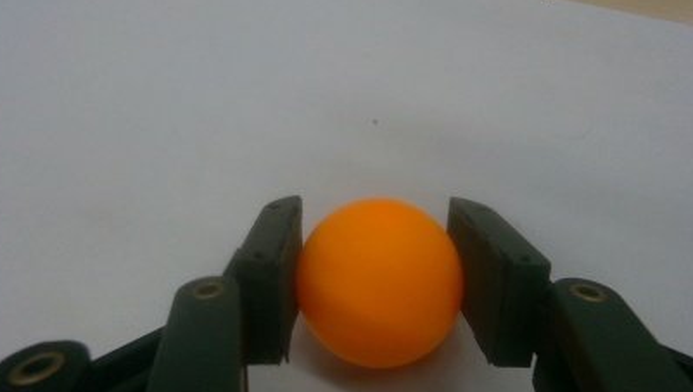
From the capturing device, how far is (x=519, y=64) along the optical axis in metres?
0.17

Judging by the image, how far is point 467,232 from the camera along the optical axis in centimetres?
8.4

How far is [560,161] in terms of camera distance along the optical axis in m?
0.14

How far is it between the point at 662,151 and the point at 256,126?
0.16 m

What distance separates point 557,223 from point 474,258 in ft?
0.21

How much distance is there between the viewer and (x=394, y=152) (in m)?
0.14

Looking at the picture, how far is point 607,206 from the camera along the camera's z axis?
0.13 m

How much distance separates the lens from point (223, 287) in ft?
0.22

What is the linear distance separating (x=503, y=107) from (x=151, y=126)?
14.3cm

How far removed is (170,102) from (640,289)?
0.600ft

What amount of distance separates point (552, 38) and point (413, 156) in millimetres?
98

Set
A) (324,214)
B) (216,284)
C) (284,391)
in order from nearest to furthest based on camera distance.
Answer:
(216,284)
(284,391)
(324,214)

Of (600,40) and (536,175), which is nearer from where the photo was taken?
(536,175)

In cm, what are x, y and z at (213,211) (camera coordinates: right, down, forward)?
(-4.6, 0.5, 13.0)

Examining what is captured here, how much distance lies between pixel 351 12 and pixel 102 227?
5.77 inches

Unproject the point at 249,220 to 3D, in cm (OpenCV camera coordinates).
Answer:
(-3.3, 0.8, 12.8)

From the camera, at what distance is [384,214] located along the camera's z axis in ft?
0.26

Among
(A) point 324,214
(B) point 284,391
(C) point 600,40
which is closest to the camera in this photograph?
(B) point 284,391

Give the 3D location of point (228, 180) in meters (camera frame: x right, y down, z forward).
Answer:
(-0.043, -0.006, 0.137)

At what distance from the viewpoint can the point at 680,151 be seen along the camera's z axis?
0.471ft

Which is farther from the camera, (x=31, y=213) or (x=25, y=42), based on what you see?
(x=25, y=42)

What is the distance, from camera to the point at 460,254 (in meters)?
0.09

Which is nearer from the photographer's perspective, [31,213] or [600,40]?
[31,213]
